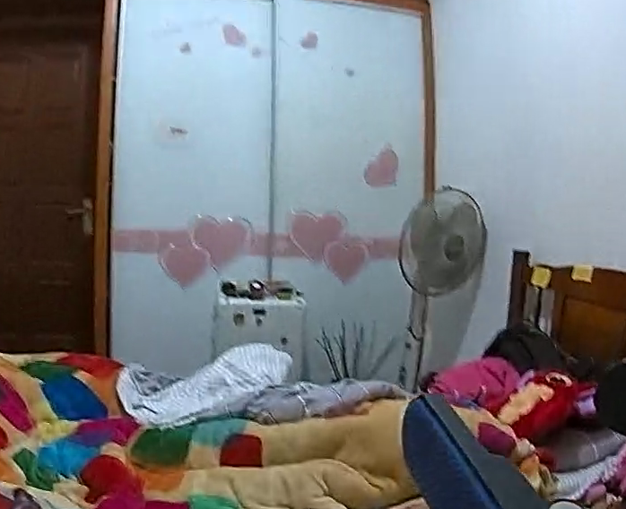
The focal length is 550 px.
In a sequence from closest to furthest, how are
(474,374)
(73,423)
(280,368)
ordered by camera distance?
1. (73,423)
2. (280,368)
3. (474,374)

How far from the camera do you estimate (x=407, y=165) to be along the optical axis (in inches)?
104.68

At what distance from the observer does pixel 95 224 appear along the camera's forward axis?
2245 mm

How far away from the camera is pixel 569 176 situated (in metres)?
1.722

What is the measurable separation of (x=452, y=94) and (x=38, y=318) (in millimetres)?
2481

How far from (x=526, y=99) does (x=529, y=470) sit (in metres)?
1.418

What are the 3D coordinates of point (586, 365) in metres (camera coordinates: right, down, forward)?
(0.780, 0.300, 1.388)

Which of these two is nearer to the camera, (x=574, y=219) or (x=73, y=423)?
(x=73, y=423)

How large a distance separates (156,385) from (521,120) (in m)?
1.607

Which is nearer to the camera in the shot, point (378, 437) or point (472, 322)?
point (378, 437)

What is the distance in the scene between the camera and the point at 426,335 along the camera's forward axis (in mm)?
2679

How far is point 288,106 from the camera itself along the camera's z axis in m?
2.469

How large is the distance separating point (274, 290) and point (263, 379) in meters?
1.030

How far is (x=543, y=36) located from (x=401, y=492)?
1638mm

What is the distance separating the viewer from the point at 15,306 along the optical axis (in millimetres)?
2752

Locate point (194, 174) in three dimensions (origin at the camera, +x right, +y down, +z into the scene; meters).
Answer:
(-0.520, -0.356, 2.382)

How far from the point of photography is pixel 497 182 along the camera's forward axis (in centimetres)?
216.9

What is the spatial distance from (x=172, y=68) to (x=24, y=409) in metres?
1.745

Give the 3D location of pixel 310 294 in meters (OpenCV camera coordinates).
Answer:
(-0.009, 0.183, 2.559)

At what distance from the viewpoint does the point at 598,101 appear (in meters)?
1.551

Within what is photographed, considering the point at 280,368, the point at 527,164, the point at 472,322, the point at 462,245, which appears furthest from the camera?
the point at 472,322

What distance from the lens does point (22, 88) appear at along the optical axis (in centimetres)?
265.9

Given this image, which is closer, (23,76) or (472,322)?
(472,322)
